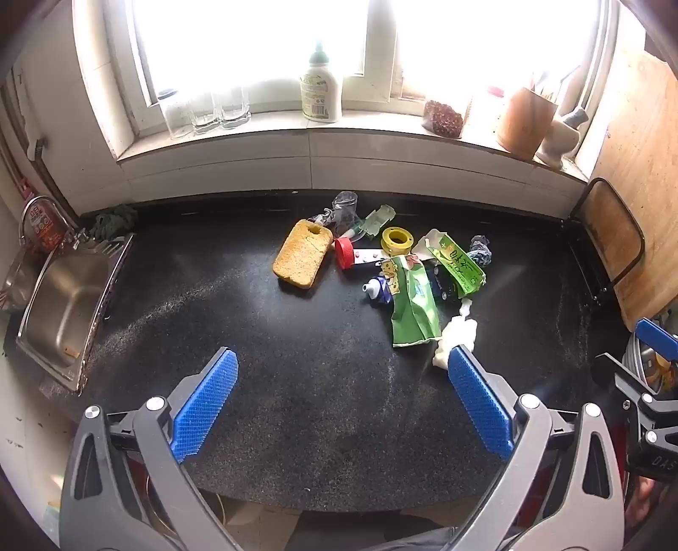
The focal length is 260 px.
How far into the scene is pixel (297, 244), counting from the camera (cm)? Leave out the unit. 40.5
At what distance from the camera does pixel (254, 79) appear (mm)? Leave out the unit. 367
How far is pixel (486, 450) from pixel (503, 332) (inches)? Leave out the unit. 7.7
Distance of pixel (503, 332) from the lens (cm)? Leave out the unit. 36.8
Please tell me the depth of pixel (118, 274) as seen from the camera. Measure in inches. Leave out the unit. 16.4
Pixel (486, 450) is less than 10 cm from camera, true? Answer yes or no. No
